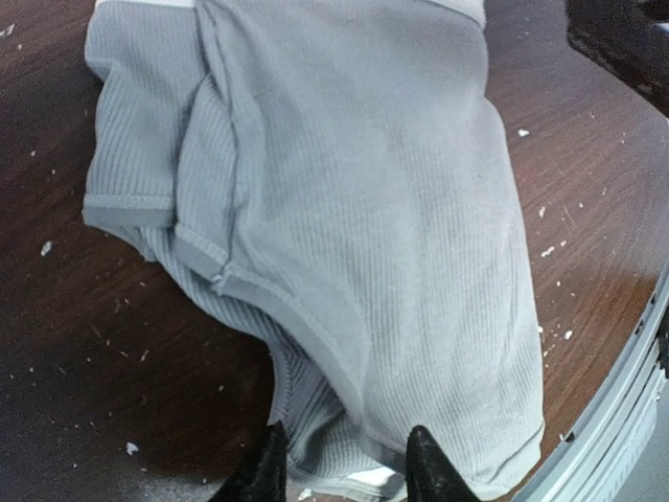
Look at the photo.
Q1. I need the actual distance from the spot at pixel [466, 76] to the spot at pixel [269, 190], not the on-screen one. Tell me briefly.
A1. roughly 9.6 cm

Q2. what is distance of the spot at pixel [269, 190] to the camera
Tell me briefly.
A2. Approximately 9.4 cm.

Q3. Taking the spot at pixel [238, 288] as the closer one, how much farther is the spot at pixel [418, 297]? Tell me briefly.
A3. 2.6 cm behind.

Q4. Let me know the depth of the spot at pixel [259, 342]. Answer in a sentence.
A4. The depth is 11.1 cm.

Q5. What is the depth value of the spot at pixel [131, 131]? Tell me briefly.
A5. 7.8 cm or so.

Q6. What is the distance between the camera and the spot at pixel [466, 76]? Tell me briefly.
A6. 12.5 cm.

Q7. please estimate depth for the spot at pixel [329, 129]
Tell me briefly.
A7. 10.0 cm.

